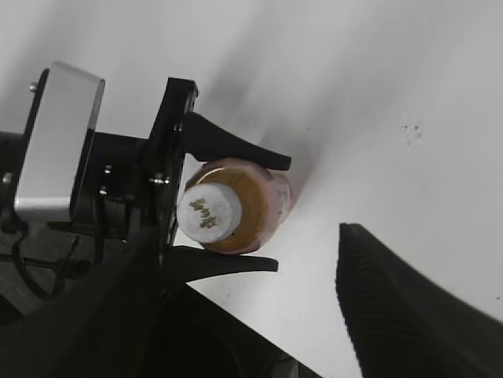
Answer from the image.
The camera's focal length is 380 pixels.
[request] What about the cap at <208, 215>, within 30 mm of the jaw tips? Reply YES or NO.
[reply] NO
